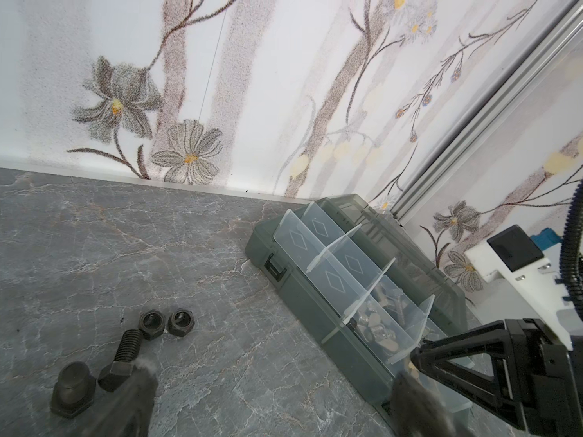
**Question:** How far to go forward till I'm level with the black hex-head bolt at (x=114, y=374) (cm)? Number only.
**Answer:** 6.2

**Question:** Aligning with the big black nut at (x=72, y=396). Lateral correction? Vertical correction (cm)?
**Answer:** 12.5 left / 7.3 down

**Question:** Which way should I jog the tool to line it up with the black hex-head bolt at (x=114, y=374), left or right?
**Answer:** left

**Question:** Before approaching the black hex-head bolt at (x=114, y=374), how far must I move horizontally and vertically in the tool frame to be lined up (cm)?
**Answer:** 11.0 left / 7.7 down

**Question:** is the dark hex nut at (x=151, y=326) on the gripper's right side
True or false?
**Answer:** False

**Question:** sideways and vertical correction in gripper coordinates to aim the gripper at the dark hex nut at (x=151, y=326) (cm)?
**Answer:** 10.7 left / 8.8 down

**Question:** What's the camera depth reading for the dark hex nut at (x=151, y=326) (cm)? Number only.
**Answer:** 23.3

